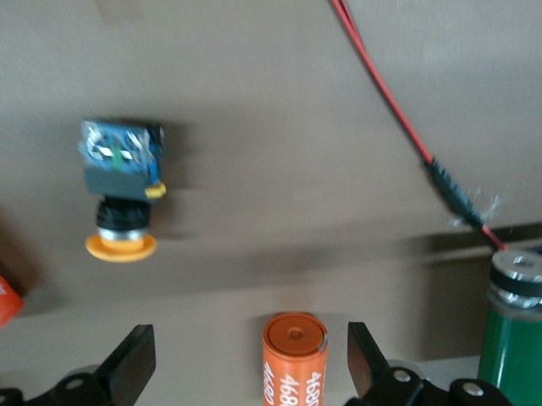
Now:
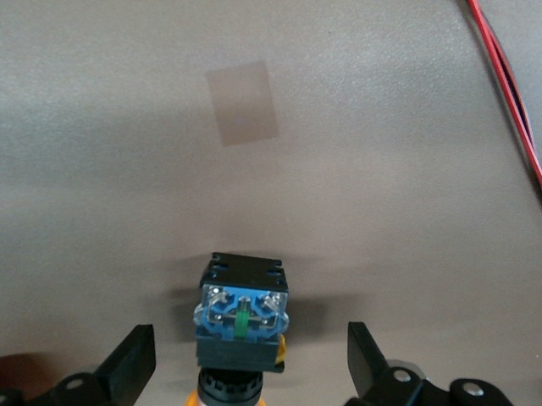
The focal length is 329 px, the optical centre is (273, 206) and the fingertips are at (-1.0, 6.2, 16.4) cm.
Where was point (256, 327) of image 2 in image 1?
[127, 161]
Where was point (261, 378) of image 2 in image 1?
[144, 212]
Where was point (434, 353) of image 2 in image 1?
[301, 213]
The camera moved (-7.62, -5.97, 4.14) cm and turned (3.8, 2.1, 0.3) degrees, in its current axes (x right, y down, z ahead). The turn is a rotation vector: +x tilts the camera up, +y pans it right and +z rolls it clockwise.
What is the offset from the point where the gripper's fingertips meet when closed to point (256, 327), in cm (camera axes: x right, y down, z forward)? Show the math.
Same point in image 1: (127, 161)
Lens distortion: small
With the camera's turn undone = (127, 161) rotated by (-3.8, -2.1, -0.3) degrees = (113, 183)
Parallax in y = 183 − 327 = -144 px
Pixels from centre = 183 − 206 = -23 px
Depth = (focal length × move down − pixels from centre × move ahead) / parallax = (329 × (-5.97) − (-23) × 4.14) / (-144) = (-1964.13 − (-95.22)) / (-144) = -1868.91 / (-144) = 13.0 cm
Right of the camera = (x − centre x) × depth / focal length = (256 − 273) × 13.0 / 329 = -0.7 cm
Down from the camera = (y − centre y) × depth / focal length = (327 − 206) × 13.0 / 329 = 4.8 cm
Offset = (right, down, depth) − fingertips = (-0.7, 4.8, 13.0) − (-1.0, 6.2, 16.4) = (0.3, -1.4, -3.4) cm
Would the fingertips close on that exact spot? maybe
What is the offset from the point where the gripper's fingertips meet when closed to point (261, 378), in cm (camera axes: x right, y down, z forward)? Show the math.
Same point in image 1: (144, 212)
Lens distortion: small
With the camera's turn undone = (144, 212) rotated by (-3.8, -2.1, -0.3) degrees = (129, 235)
Parallax in y = 235 − 378 = -143 px
Pixels from centre = 235 − 206 = 29 px
Depth = (focal length × move down − pixels from centre × move ahead) / parallax = (329 × (-5.97) − 29 × 4.14) / (-143) = (-1964.13 − 120.06) / (-143) = -2084.19 / (-143) = 14.6 cm
Right of the camera = (x − centre x) × depth / focal length = (261 − 273) × 14.6 / 329 = -0.5 cm
Down from the camera = (y − centre y) × depth / focal length = (378 − 206) × 14.6 / 329 = 7.6 cm
Offset = (right, down, depth) − fingertips = (-0.5, 7.6, 14.6) − (-1.0, 6.2, 16.4) = (0.5, 1.4, -1.8) cm
Would the fingertips close on that exact spot? maybe
